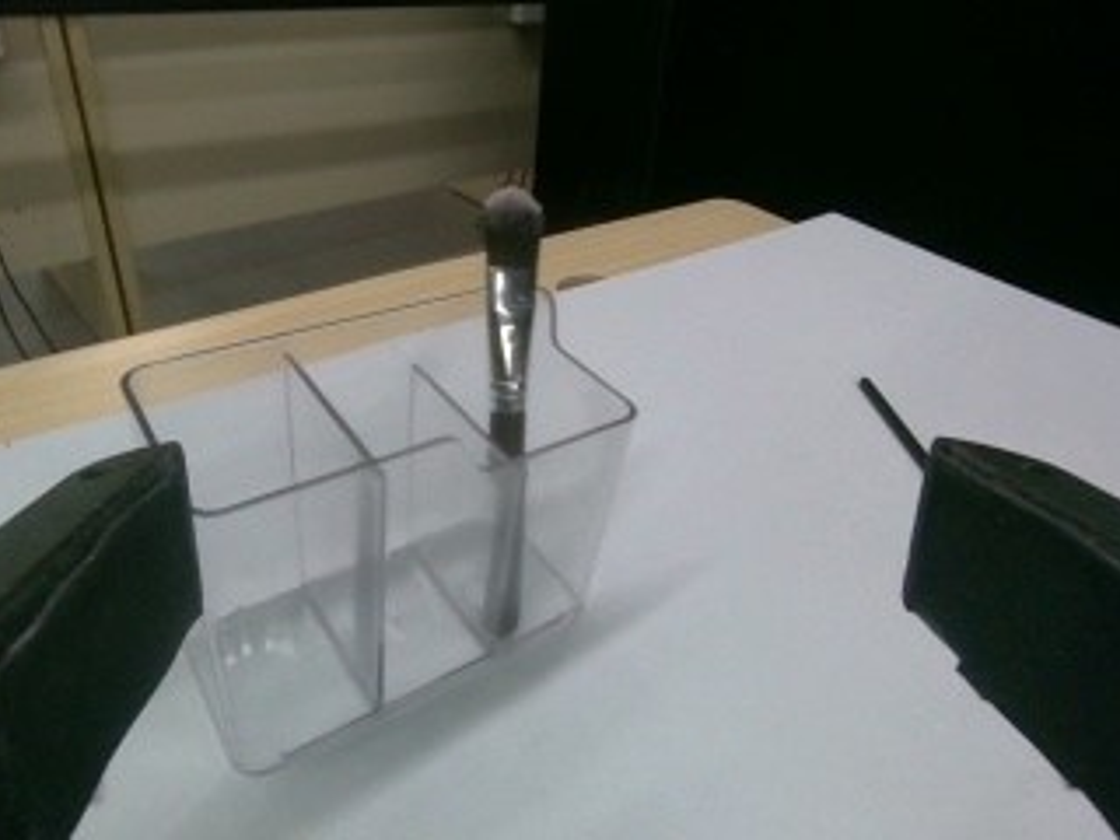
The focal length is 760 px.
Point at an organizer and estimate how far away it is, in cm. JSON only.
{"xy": [369, 516], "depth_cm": 17.7}
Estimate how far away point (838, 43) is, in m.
1.119
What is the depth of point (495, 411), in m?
0.240
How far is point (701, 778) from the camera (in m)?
0.221
